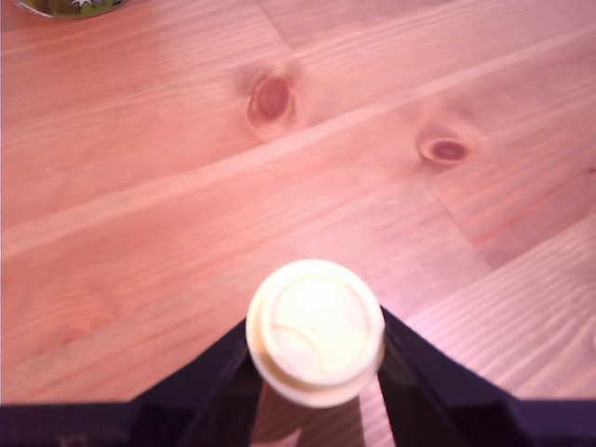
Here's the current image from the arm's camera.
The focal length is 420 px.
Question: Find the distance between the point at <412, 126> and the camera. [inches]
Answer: About 7.7 in

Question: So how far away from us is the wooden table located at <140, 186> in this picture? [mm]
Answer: About 168 mm

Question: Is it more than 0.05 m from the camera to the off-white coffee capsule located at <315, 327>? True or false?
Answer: True

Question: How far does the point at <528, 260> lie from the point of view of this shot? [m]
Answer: About 0.170 m

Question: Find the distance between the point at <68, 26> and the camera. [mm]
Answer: About 204 mm

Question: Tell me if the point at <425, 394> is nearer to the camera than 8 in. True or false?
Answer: True

